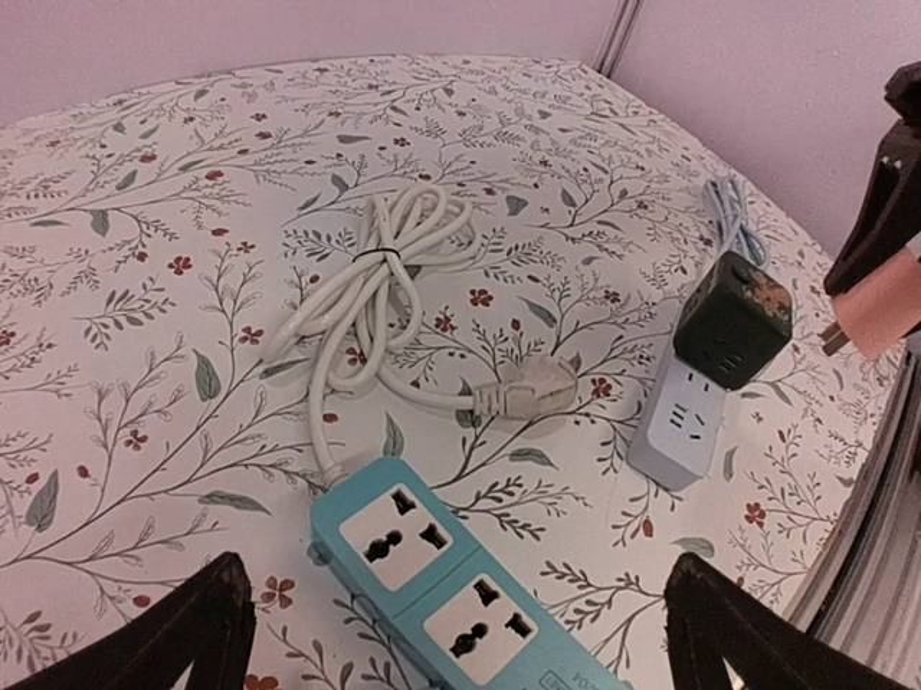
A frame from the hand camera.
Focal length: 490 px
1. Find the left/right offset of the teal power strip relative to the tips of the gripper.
0.010 m left
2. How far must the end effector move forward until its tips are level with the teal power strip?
0.056 m
